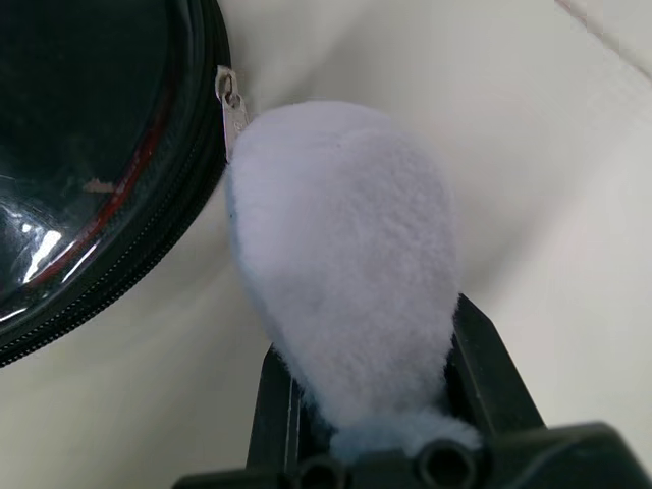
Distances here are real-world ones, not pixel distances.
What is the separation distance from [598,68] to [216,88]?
149mm

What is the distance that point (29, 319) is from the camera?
109 millimetres

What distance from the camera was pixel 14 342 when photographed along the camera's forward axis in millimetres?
111

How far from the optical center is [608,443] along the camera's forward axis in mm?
45

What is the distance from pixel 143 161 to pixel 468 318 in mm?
98

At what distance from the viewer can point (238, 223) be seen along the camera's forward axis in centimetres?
6.5

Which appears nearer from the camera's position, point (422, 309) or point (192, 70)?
point (422, 309)

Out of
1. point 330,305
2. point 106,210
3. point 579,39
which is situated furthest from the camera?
point 579,39

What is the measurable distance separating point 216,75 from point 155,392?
0.316 feet

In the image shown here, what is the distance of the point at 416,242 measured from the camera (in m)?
0.063

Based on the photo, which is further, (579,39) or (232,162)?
(579,39)

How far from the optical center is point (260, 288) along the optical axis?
0.203 feet

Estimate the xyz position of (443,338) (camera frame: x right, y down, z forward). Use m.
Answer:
(0.019, 0.015, 0.063)

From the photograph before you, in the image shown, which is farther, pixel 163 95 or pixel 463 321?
pixel 163 95

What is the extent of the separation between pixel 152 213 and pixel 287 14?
0.266ft

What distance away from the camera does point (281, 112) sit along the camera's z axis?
7.5 cm

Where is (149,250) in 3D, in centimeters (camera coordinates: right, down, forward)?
(-5.0, 0.1, 11.7)

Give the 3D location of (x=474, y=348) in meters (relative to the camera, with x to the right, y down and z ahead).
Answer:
(0.024, 0.016, 0.062)

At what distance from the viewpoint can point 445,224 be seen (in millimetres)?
66

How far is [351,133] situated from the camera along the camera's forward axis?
6.8 centimetres

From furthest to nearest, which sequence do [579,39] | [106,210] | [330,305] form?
[579,39]
[106,210]
[330,305]

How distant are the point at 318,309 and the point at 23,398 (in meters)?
0.100

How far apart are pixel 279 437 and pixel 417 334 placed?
25mm
